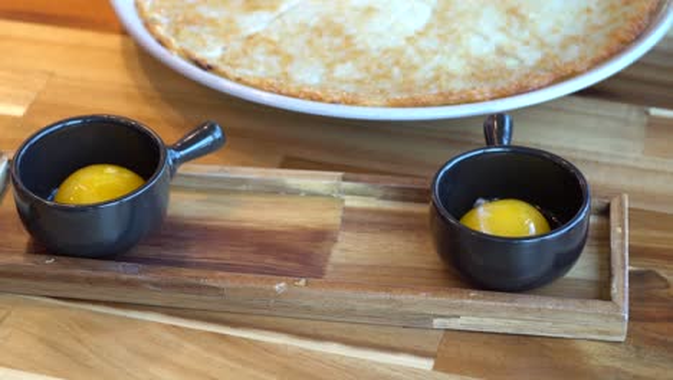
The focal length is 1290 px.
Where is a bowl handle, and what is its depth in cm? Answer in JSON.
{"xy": [196, 144], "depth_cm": 57.4}
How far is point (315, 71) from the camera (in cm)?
66.2
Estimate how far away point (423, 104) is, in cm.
62.9
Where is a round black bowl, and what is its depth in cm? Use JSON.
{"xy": [509, 183], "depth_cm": 56.2}
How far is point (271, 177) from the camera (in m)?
0.595
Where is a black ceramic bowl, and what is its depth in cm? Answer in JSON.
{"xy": [99, 150], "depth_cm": 58.3}
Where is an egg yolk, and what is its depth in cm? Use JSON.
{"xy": [97, 184], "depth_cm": 55.8}
